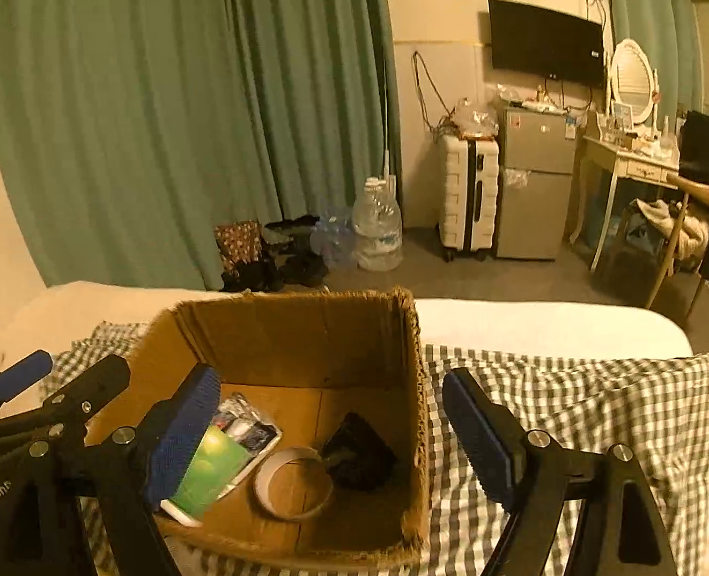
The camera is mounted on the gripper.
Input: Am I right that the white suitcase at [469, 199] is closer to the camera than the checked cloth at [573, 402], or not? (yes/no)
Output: no
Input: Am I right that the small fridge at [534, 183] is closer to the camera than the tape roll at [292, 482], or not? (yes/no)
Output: no
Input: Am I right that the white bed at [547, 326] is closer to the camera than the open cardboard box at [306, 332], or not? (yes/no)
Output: no
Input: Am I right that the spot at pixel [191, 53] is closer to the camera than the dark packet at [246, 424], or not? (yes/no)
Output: no
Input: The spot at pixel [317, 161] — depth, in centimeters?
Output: 198.2 centimeters
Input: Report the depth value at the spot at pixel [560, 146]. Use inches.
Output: 50.1 inches
